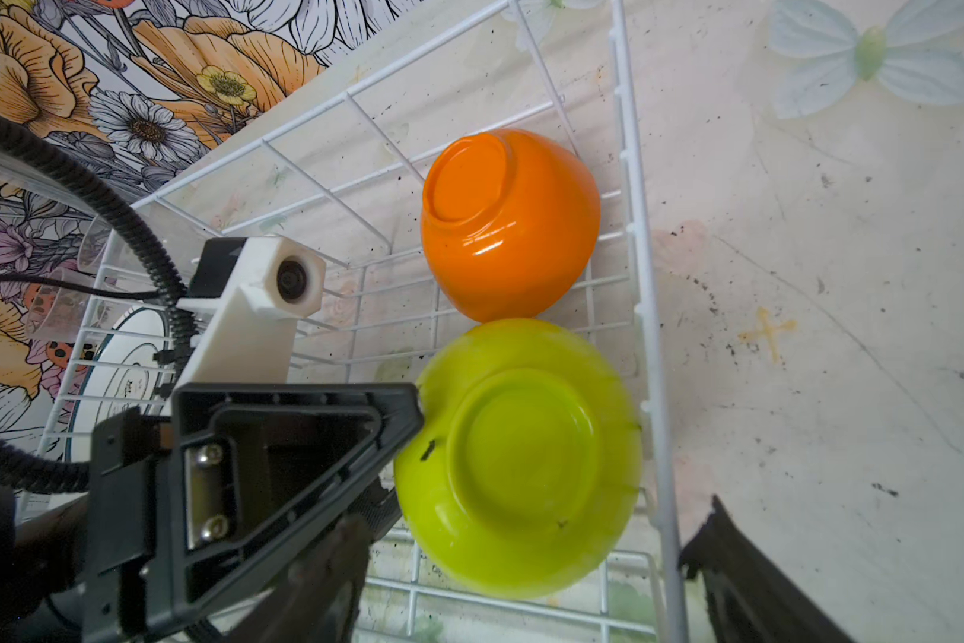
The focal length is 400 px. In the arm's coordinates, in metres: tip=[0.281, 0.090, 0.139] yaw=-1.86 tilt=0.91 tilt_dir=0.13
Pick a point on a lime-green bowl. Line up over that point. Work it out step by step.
Lime-green bowl: pixel (515, 455)
Spot straight below the gripper: (585, 516)
Offset right in the image ≈ -0.021 m
Offset up in the image ≈ 0.017 m
Image right, in the arm's axes = (cos(yaw), sin(yaw)) = (cos(-1.86), sin(-1.86)) = (-0.285, -0.958)
Image up, in the arm's axes = (-sin(yaw), cos(yaw)) = (0.958, -0.285)
Move = offset right × image right + offset up × image up = -0.021 × (-0.285, -0.958) + 0.017 × (0.958, -0.285) = (0.022, 0.015) m
New position = tip + move = (0.281, 0.090) + (0.022, 0.015) = (0.303, 0.105) m
Distance to move = √(0.022² + 0.015²) = 0.027 m
Lined up to begin with (within 0.02 m)? 0.027 ≥ 0.02, so no
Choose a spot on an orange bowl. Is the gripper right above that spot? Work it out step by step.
Orange bowl: pixel (509, 221)
Spot straight below the gripper: (585, 516)
Offset right in the image ≈ -0.042 m
Offset up in the image ≈ 0.122 m
Image right, in the arm's axes = (cos(yaw), sin(yaw)) = (cos(-1.86), sin(-1.86)) = (-0.285, -0.958)
Image up, in the arm's axes = (-sin(yaw), cos(yaw)) = (0.958, -0.285)
Move = offset right × image right + offset up × image up = -0.042 × (-0.285, -0.958) + 0.122 × (0.958, -0.285) = (0.129, 0.005) m
New position = tip + move = (0.281, 0.090) + (0.129, 0.005) = (0.410, 0.095) m
Distance to move = √(0.129² + 0.005²) = 0.129 m
Lined up (within 0.02 m)? 0.129 ≥ 0.02, so no
